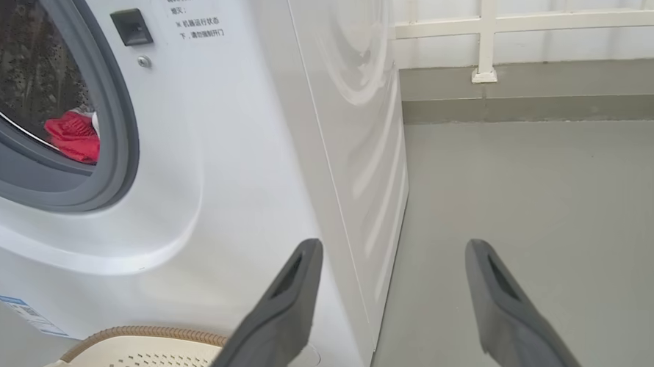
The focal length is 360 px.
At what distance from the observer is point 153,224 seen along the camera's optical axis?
406 mm

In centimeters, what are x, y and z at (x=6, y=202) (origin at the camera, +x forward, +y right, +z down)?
(46.9, -37.5, 2.4)

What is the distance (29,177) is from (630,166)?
1.097 meters

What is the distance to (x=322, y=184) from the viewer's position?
1.059 ft

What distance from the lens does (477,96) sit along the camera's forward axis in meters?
1.043

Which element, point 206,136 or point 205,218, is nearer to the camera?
point 206,136

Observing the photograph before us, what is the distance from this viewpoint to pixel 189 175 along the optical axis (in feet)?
1.113

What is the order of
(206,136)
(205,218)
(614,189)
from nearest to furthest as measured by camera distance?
(206,136)
(205,218)
(614,189)

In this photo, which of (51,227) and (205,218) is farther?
(51,227)

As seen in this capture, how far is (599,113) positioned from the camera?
3.044 feet

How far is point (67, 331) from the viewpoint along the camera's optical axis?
646mm

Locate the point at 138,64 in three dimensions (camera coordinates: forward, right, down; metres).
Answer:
(0.292, -0.136, -0.086)

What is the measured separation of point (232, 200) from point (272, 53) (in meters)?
0.131

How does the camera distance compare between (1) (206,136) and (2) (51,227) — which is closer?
(1) (206,136)

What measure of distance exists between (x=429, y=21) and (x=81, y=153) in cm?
100.1

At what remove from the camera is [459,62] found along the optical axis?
1.202 metres

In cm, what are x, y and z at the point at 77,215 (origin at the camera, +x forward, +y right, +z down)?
(44.3, -27.9, 3.8)

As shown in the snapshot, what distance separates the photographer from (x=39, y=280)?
531mm

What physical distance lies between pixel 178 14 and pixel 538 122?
1.037 meters

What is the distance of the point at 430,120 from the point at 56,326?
39.53 inches

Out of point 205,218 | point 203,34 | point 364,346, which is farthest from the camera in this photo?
point 364,346

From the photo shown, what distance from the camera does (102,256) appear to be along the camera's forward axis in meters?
0.473

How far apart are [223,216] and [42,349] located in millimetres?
634
